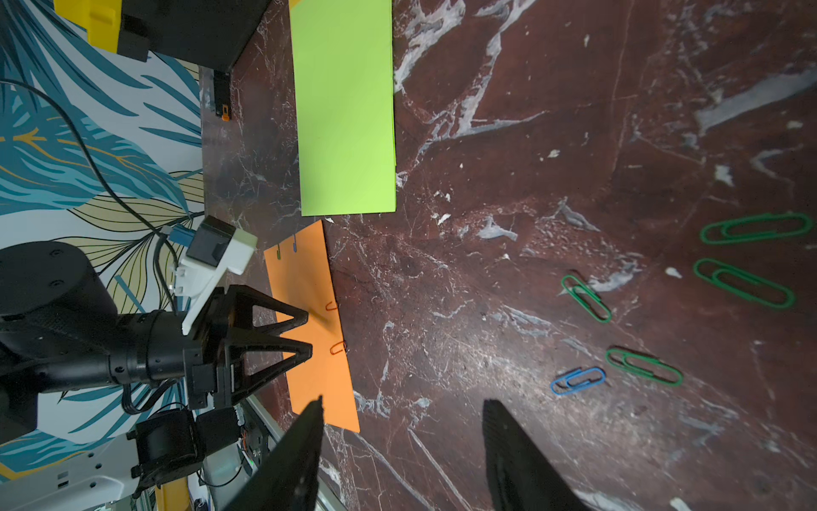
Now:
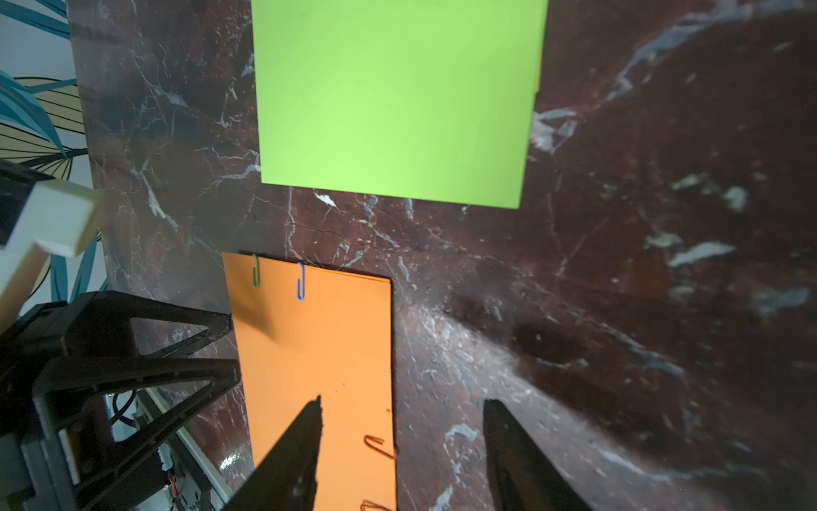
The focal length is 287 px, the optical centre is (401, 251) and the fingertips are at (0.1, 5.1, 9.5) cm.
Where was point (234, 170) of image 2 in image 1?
[288, 212]
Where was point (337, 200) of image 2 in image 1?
[334, 219]
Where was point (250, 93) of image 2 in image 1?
[296, 172]
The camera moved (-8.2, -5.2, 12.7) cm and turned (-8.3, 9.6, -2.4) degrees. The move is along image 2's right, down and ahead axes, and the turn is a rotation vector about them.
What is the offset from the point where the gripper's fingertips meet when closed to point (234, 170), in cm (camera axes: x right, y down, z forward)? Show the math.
In image 1: (288, 212)
Lens distortion: small
Without the rotation = (288, 212) rotated by (8.3, -9.6, 2.4) degrees = (226, 156)
Shift in y = 156 - 170 = -14 px
Pixels from centre = 156 - 251 = -95 px
Depth = (focal length * move down - pixels from centre * move ahead) / shift = (287 * (-5.2) - (-95) * 12.7) / (-14) = (-1492.4 - (-1206.5)) / (-14) = -285.9 / (-14) = 20.4 cm
Right of the camera: about -11.8 cm
Down from the camera: about -5.4 cm
Offset = (right, down, depth) - fingertips = (-11.8, -5.4, 20.4) - (0.1, 5.1, 9.5) = (-11.9, -10.5, 10.9) cm
Would the fingertips close on that exact spot? no
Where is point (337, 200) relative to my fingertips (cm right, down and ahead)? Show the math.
In image 1: (334, 219)
Lens distortion: small
Without the rotation = (334, 219) rotated by (8.3, -9.6, 2.4) degrees = (280, 169)
Shift in x = 280 - 337 = -57 px
Pixels from centre = 280 - 401 = -121 px
Depth = (focal length * move right - pixels from centre * move ahead) / shift = (287 * (-8.2) - (-121) * 12.7) / (-57) = (-2353.4 - (-1536.7)) / (-57) = -816.7 / (-57) = 14.3 cm
Right of the camera = (x - centre x) * depth / focal length = (337 - 401) * 14.3 / 287 = -3.2 cm
Down from the camera = (y - centre y) * depth / focal length = (200 - 251) * 14.3 / 287 = -2.5 cm
Offset = (right, down, depth) - fingertips = (-3.2, -2.5, 14.3) - (0.1, 5.1, 9.5) = (-3.3, -7.6, 4.8) cm
Would the fingertips close on that exact spot? no
